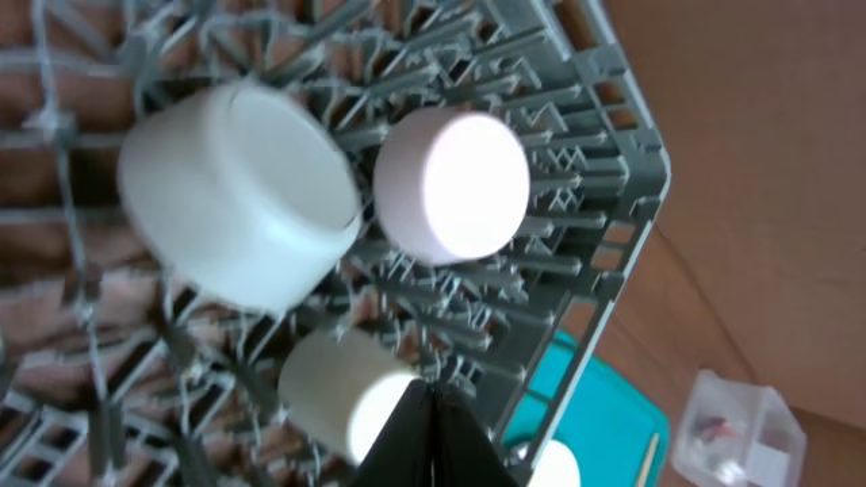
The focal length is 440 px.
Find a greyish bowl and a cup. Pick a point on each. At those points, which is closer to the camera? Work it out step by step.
Greyish bowl: pixel (237, 196), depth ≈ 17.9 cm
Cup: pixel (345, 394), depth ≈ 24.4 cm
Compare the depths: 17.9 < 24.4
Closer: greyish bowl
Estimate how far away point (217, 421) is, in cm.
28.6
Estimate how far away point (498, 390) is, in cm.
40.8
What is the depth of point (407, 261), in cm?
36.5
